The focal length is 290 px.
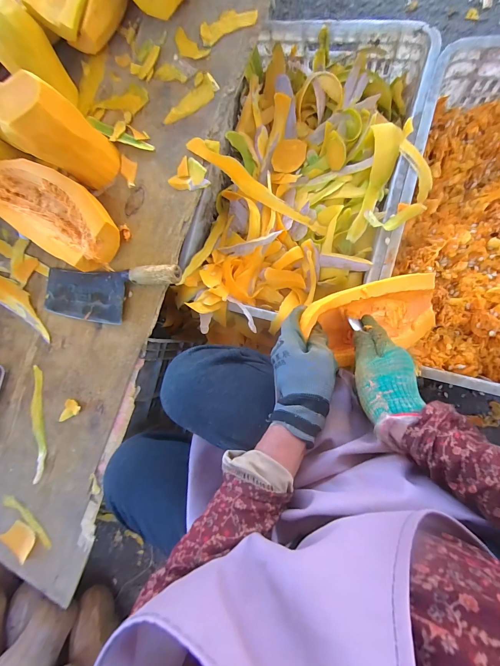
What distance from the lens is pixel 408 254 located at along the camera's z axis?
51.9cm

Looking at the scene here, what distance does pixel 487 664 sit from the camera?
119 mm

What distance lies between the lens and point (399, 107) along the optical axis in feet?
1.769

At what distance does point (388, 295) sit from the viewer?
0.413 meters

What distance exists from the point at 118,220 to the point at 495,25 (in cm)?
92.9

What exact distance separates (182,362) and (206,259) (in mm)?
247

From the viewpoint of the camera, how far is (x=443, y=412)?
0.912 feet

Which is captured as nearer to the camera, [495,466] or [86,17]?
[495,466]

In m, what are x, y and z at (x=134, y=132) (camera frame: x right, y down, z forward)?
(-0.187, -0.324, 0.468)

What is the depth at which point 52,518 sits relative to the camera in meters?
0.508

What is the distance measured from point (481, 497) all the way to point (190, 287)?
1.534 ft

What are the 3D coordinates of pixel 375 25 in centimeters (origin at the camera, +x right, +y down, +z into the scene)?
(20.4, -50.1, 47.1)

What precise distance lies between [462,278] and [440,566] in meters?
0.479

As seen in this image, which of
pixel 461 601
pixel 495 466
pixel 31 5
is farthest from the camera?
pixel 31 5

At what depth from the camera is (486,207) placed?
503mm

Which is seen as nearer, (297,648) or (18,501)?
(297,648)

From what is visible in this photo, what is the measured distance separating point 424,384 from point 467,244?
34.1 centimetres

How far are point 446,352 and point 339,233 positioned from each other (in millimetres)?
288

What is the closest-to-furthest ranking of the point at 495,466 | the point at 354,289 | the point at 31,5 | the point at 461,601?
the point at 461,601, the point at 495,466, the point at 354,289, the point at 31,5

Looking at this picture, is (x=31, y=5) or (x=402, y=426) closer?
(x=402, y=426)

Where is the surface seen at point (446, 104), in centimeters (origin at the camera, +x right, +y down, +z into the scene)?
(36.3, -42.4, 53.7)

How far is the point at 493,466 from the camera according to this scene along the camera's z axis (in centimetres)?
24.1

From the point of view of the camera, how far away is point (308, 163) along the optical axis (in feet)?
1.789
